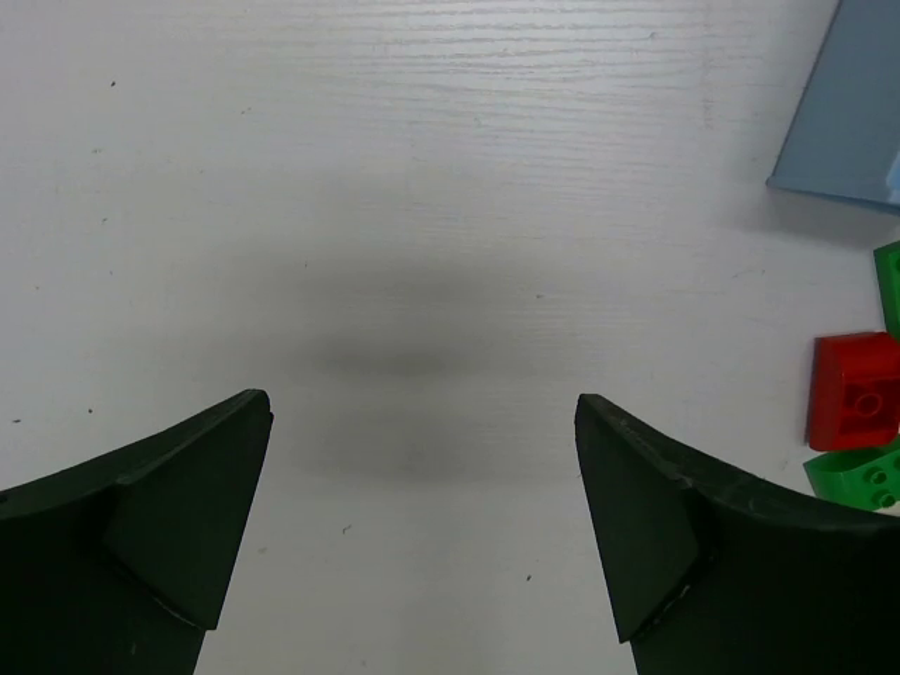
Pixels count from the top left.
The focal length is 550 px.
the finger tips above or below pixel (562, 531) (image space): above
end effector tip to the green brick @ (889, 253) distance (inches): 10.0
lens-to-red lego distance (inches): 10.7
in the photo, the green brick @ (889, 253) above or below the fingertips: above
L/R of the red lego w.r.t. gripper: right
